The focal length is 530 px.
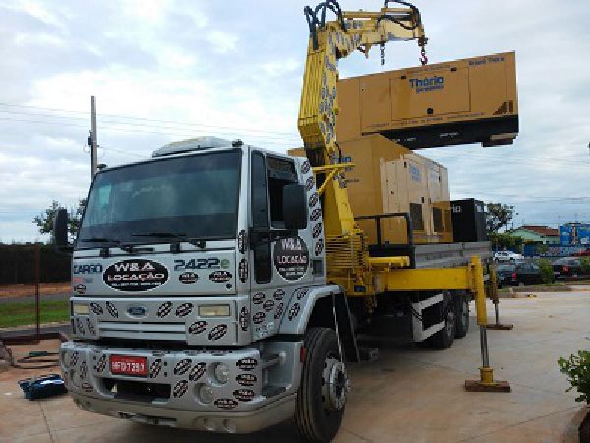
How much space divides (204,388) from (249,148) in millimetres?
1848

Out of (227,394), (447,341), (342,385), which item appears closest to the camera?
(227,394)

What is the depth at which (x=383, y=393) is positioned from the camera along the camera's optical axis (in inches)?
250

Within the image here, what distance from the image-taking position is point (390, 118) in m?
8.66

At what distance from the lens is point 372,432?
4.92 m

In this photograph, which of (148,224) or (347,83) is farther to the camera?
(347,83)

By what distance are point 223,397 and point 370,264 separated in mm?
2657

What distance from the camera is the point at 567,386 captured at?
6254 millimetres

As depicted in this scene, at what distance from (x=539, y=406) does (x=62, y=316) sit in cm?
1369

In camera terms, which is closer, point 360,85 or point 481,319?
point 481,319

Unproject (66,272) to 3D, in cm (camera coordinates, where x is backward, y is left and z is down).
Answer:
(-3158, 1350, 299)

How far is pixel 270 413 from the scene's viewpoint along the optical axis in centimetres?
380

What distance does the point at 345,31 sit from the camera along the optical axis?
7.06 metres

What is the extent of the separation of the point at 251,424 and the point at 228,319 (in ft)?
2.40

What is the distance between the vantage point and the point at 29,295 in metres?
24.6

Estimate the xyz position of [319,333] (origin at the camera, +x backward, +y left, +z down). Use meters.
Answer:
(-4.54, -0.20, 0.95)

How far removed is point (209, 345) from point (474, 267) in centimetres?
333

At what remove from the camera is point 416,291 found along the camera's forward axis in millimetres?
6938

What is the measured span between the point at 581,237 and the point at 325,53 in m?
62.5

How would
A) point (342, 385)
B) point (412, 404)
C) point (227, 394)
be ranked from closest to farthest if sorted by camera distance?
point (227, 394)
point (342, 385)
point (412, 404)

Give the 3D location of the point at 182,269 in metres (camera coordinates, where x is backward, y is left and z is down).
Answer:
(-3.92, 0.82, 0.35)

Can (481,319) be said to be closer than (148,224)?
No

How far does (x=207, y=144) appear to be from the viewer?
450 centimetres
